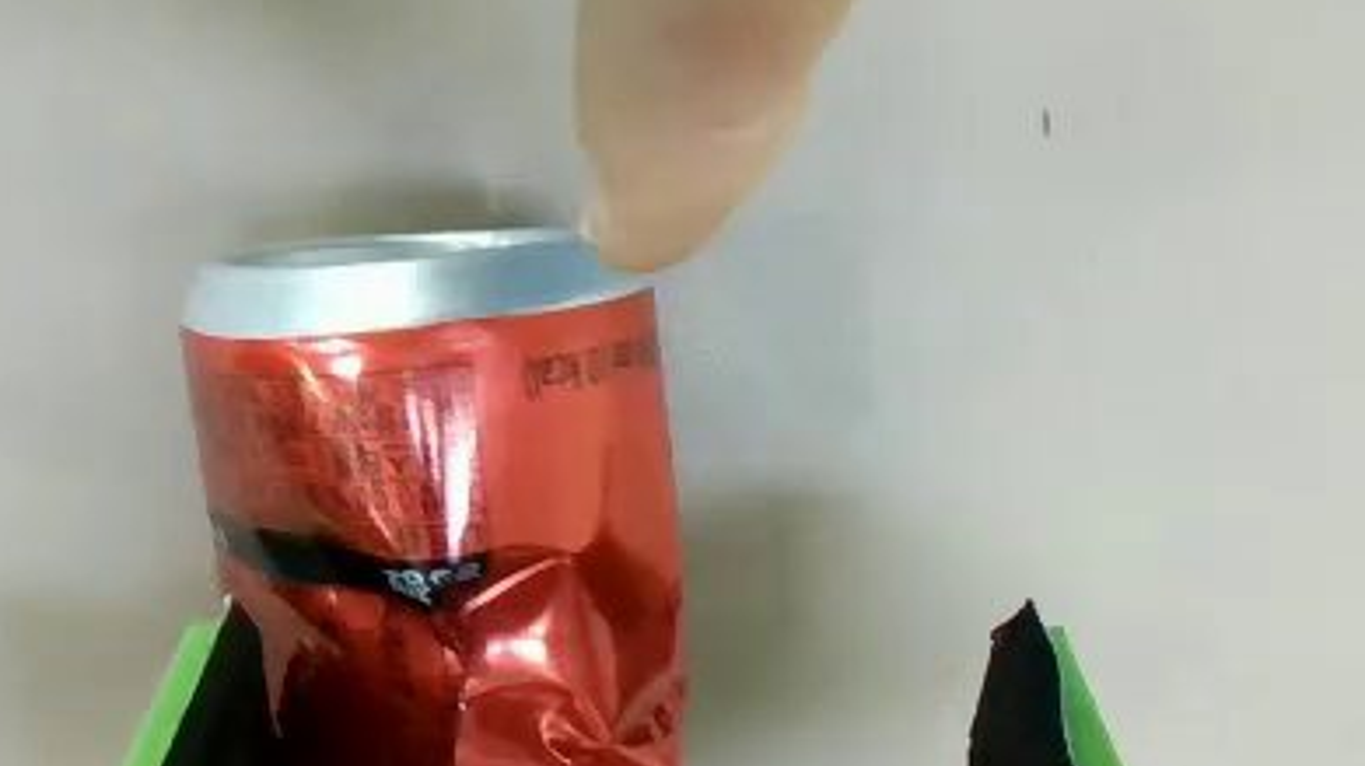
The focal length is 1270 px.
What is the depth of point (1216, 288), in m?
0.183
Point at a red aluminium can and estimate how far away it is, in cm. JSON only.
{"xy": [428, 414], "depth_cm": 12.0}
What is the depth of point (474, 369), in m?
0.120
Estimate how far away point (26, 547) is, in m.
0.156
